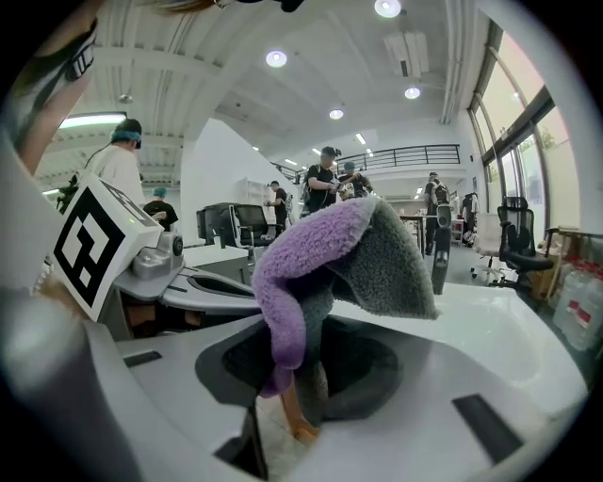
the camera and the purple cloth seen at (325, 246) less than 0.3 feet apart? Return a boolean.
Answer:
true
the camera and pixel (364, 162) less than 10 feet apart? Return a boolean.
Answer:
false
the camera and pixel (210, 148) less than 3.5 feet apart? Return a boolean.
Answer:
false
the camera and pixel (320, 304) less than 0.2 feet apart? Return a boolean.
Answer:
false
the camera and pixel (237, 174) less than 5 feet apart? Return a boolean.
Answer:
false
